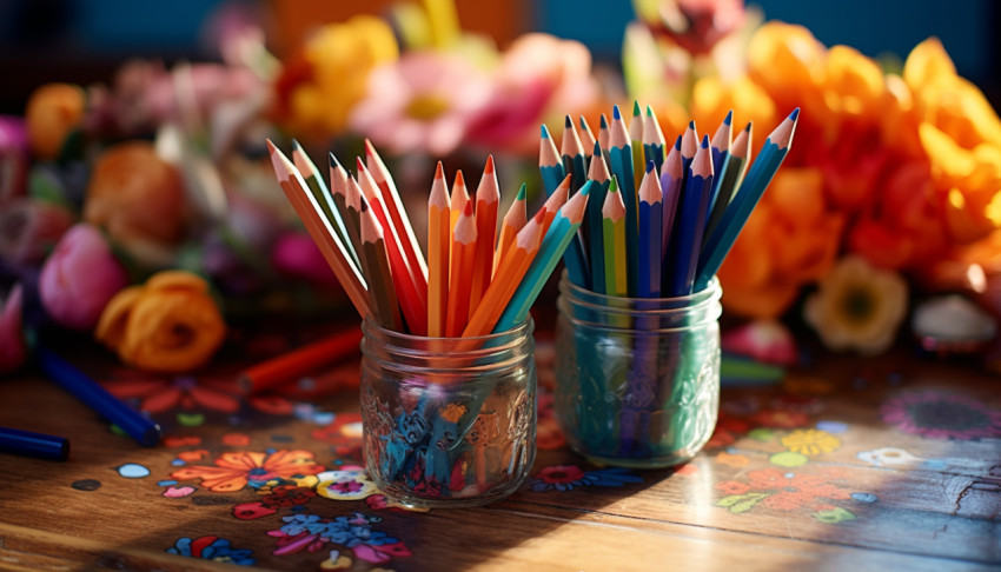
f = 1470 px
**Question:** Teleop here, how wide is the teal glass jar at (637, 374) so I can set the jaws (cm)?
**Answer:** roughly 7.5 cm

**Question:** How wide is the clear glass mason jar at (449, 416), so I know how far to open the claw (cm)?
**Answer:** roughly 7.7 cm

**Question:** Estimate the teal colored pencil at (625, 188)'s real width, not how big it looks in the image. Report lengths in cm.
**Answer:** roughly 0.7 cm

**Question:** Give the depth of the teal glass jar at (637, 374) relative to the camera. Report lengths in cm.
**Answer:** roughly 68.4 cm

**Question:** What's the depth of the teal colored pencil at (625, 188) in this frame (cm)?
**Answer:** roughly 67.5 cm

